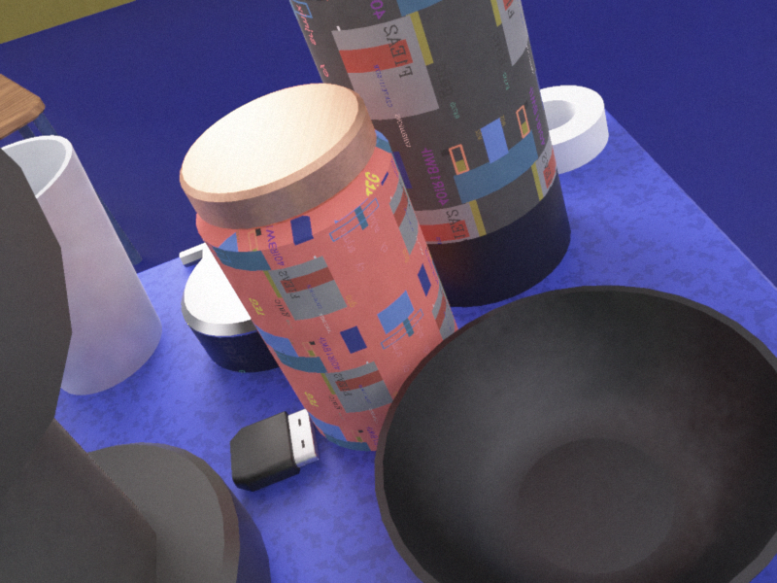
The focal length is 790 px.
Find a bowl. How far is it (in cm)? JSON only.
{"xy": [586, 445], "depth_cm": 29.1}
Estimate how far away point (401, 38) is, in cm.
28.5
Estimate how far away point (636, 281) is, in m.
0.350
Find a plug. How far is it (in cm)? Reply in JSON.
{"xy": [272, 450], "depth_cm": 33.2}
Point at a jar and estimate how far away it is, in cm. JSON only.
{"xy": [320, 251], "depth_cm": 25.3}
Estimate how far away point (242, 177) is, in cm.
24.9
